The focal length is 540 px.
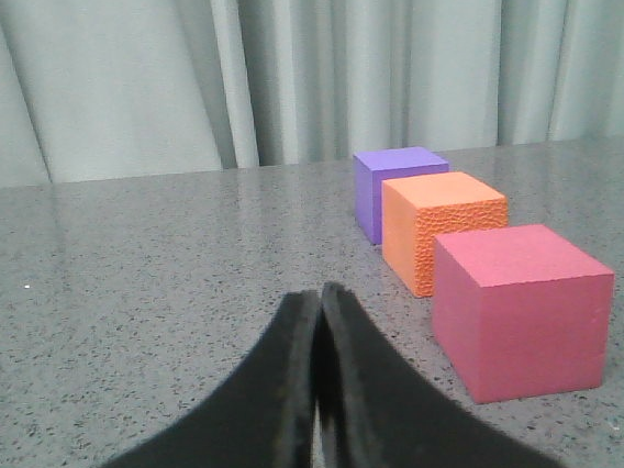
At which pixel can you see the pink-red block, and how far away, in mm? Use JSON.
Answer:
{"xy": [523, 309], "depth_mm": 231}

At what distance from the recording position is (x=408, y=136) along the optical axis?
2.344ft

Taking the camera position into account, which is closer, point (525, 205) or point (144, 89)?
point (525, 205)

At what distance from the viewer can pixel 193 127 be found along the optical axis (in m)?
0.634

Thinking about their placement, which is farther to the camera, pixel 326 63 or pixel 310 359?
pixel 326 63

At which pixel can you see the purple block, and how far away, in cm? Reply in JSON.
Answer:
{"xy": [369, 198], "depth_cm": 41.2}

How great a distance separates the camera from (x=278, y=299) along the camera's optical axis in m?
0.346

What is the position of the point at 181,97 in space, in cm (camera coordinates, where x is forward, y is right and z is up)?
(61.8, -15.1, 15.8)

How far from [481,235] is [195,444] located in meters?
0.234

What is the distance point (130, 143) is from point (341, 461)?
612mm

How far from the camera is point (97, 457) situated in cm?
23.2

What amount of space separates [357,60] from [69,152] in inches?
14.04

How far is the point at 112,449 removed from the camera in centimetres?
23.5

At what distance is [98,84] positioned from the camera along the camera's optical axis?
0.606 meters

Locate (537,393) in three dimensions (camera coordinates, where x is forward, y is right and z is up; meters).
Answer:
(0.248, 0.102, -0.072)

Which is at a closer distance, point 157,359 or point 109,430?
point 109,430

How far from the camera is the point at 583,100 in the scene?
2.280 feet

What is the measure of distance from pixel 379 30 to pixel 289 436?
2.044 ft

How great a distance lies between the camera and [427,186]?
35.2 cm
